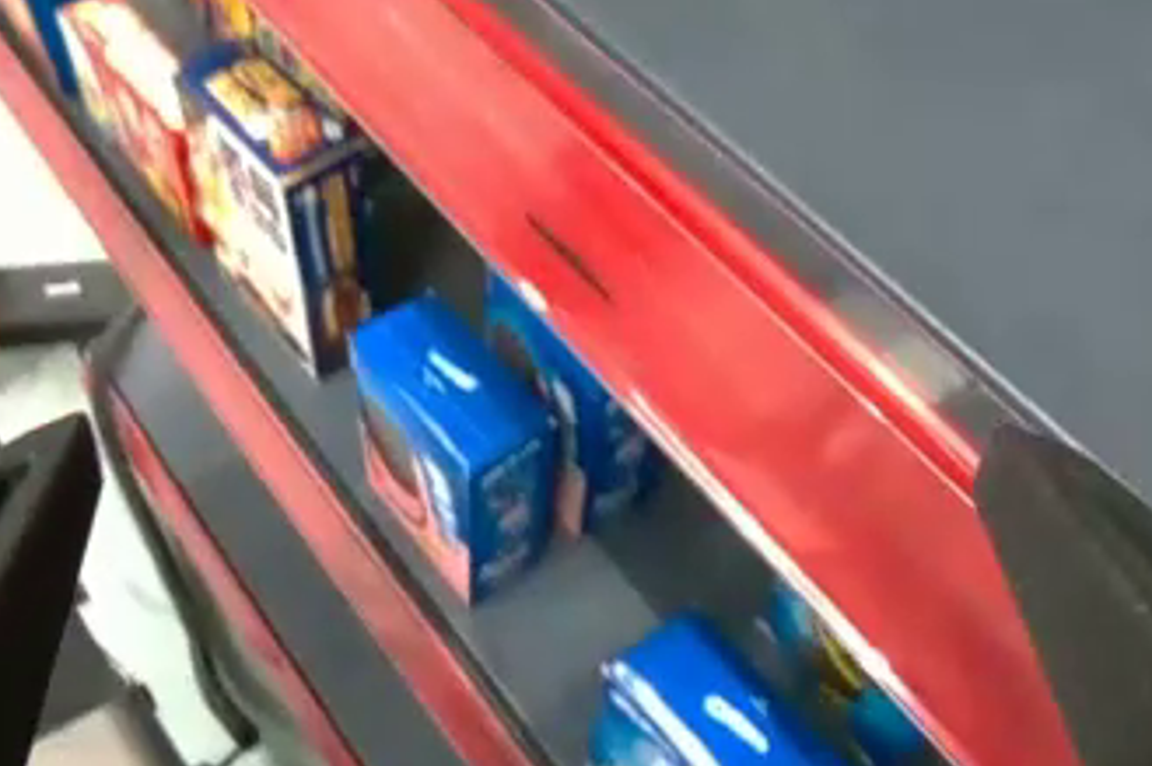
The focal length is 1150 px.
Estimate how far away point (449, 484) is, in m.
0.520
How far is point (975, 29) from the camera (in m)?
0.207
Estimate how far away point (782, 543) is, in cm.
20.1
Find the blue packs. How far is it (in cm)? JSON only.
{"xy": [467, 463], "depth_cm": 50.0}
